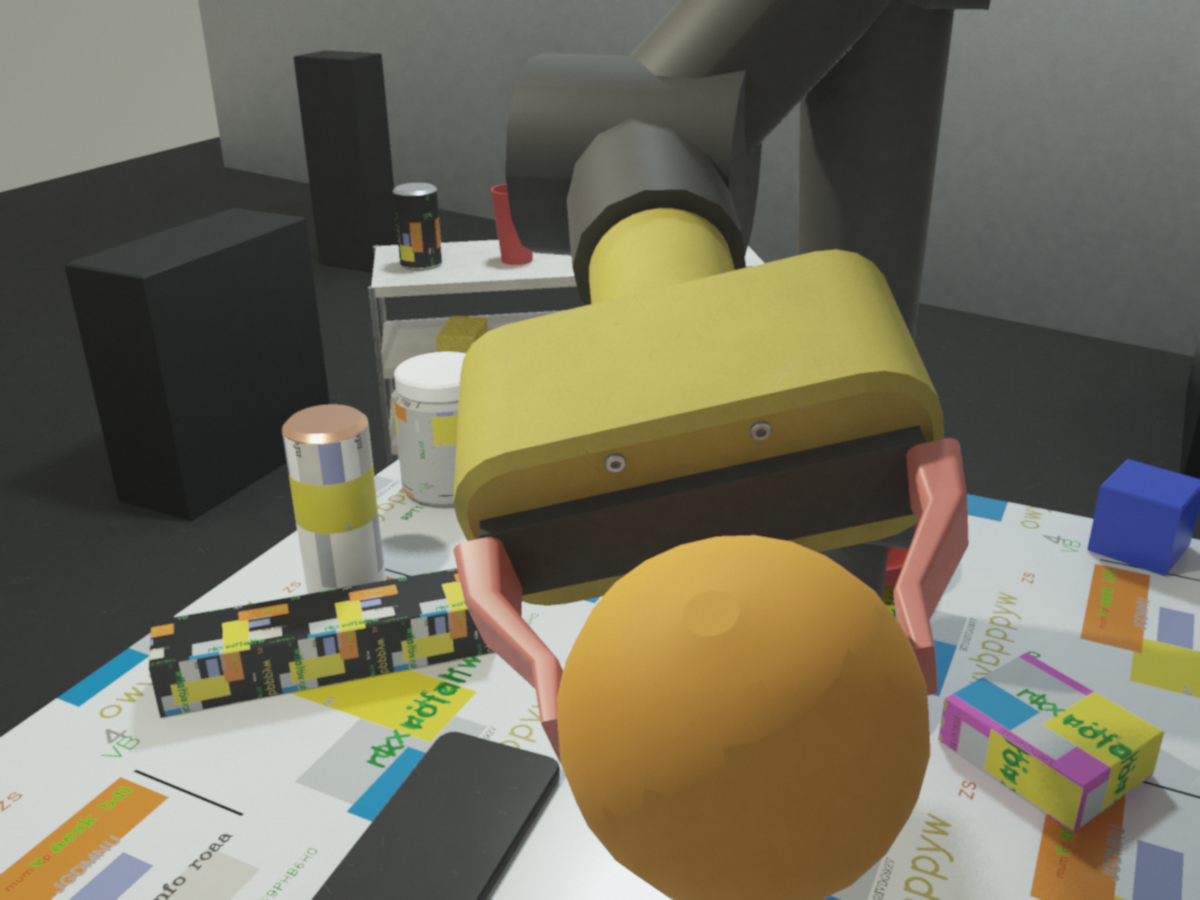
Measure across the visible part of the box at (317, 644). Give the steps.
True span ≈ 5.8 cm
Edges: (308, 594), (326, 685)
Span in pixels = √((326 − 308)² + (685 − 594)²) = 93 px
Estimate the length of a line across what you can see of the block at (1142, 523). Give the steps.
True span ≈ 7.2 cm
Edges: (1131, 564), (1158, 468)
Span in pixels = √((1158 − 1131)² + (564 − 468)²) = 100 px
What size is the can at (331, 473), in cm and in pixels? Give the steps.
True span ≈ 11.8 cm
Edges: (321, 405), (349, 585)
Span in pixels = √((349 − 321)² + (585 − 405)²) = 182 px
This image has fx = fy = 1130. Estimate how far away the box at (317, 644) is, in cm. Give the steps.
Depth = focal length × true span ÷ span in pixels = 1130 × 5.8 ÷ 93 = 70.5 cm
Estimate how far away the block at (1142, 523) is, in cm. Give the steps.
Depth = focal length × true span ÷ span in pixels = 1130 × 7.2 ÷ 100 = 81.4 cm
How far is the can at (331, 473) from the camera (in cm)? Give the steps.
Depth = focal length × true span ÷ span in pixels = 1130 × 11.8 ÷ 182 = 73.3 cm
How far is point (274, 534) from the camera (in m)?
2.355
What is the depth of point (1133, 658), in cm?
70.3
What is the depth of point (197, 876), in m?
0.556
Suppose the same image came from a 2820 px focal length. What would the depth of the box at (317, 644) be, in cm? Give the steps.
Depth = focal length × true span ÷ span in pixels = 2820 × 5.8 ÷ 93 = 175.9 cm
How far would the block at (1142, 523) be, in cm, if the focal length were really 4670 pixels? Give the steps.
Depth = focal length × true span ÷ span in pixels = 4670 × 7.2 ÷ 100 = 336.2 cm
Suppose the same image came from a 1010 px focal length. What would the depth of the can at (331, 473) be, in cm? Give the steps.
Depth = focal length × true span ÷ span in pixels = 1010 × 11.8 ÷ 182 = 65.5 cm
